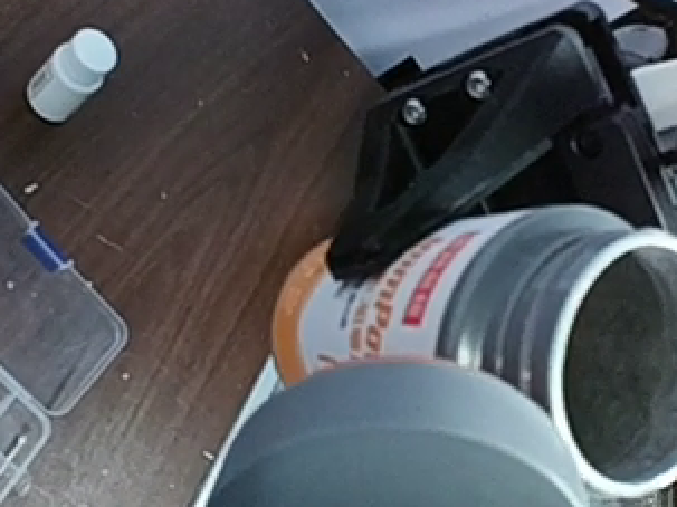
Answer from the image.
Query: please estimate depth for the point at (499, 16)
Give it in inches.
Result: Approximately 27.2 inches.
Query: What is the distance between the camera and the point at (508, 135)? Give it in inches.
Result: That's 6.2 inches.
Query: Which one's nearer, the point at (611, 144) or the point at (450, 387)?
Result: The point at (450, 387) sits closer.
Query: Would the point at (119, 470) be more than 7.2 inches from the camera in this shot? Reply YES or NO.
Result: YES
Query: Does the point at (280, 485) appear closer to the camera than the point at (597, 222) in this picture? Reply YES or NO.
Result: YES
